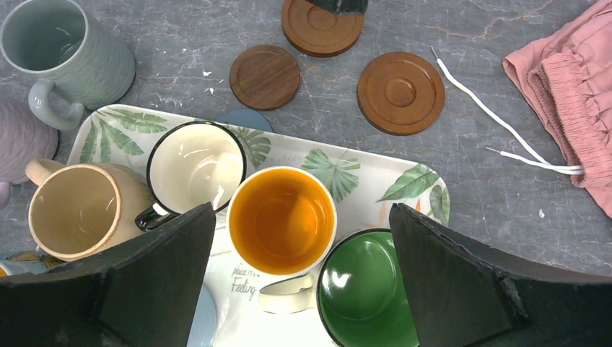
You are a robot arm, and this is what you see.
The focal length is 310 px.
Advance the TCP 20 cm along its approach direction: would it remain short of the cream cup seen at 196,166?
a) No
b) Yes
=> a
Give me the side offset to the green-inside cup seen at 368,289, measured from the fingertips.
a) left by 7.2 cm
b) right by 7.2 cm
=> b
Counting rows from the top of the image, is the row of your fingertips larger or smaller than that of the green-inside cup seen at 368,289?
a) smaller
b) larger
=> a
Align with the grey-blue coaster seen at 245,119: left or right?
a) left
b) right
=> a
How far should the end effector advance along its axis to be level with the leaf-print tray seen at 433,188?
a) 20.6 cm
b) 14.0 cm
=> b
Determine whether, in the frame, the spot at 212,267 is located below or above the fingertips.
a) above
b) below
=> b
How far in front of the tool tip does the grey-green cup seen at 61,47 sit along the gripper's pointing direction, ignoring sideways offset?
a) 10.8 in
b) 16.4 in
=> a
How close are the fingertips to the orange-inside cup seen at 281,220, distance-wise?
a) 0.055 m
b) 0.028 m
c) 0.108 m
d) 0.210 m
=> d
